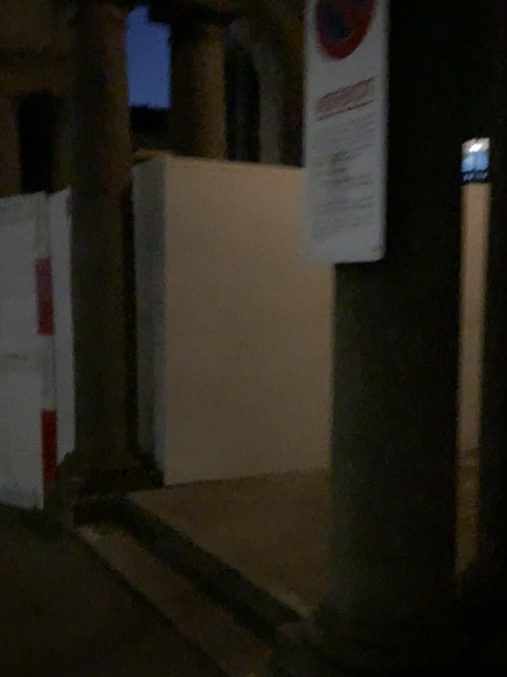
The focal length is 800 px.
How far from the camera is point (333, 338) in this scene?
255cm

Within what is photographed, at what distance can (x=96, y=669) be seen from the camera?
10.1 ft

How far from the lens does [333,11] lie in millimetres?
2470

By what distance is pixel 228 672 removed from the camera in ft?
9.93

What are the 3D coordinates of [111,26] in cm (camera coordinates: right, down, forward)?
(-88, -193, 503)

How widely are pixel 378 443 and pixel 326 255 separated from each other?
60 cm

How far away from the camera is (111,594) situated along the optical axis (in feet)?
12.6

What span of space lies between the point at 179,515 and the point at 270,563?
105 centimetres

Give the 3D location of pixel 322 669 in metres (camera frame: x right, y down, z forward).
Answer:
(0.22, 1.07, 2.55)

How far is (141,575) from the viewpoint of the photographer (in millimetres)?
4064

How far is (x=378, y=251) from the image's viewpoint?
7.85 feet

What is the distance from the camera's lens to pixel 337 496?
2562 mm

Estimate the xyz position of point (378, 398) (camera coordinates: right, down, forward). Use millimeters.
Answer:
(382, 183, 2440)

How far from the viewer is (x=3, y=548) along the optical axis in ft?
14.9

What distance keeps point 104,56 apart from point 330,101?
9.53 feet
